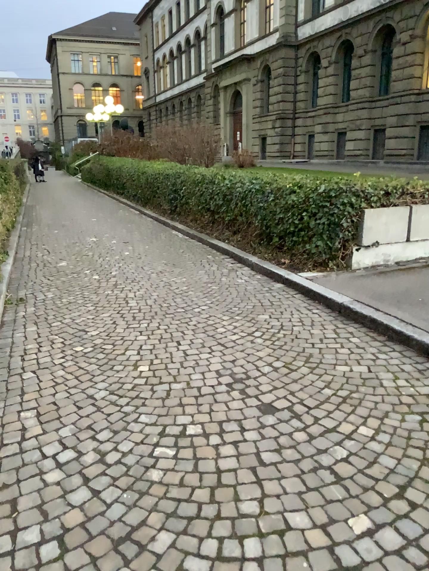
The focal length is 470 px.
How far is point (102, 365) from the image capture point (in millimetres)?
3393

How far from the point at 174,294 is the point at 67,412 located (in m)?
2.33

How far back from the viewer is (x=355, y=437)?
2.48 metres

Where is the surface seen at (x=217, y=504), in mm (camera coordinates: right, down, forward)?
(14, 967, 2027)

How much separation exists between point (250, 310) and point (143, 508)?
2.68 m

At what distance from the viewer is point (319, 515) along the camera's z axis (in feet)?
6.42

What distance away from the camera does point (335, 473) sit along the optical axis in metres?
2.21

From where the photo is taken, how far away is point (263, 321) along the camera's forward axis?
13.9ft

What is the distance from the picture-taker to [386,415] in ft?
8.79

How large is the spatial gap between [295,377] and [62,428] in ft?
4.94

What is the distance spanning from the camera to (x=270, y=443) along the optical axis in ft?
8.03

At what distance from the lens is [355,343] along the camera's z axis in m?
3.70

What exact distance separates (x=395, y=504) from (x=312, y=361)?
57.2 inches

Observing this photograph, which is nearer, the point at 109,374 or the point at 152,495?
the point at 152,495

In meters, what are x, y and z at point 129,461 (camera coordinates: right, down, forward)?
(-0.41, 0.90, 2.33)

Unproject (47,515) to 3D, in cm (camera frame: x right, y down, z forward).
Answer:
(-71, 101, 201)

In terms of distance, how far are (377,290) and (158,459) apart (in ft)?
10.0

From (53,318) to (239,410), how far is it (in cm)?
233

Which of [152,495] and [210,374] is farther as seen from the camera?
[210,374]

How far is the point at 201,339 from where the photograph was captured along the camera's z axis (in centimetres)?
385
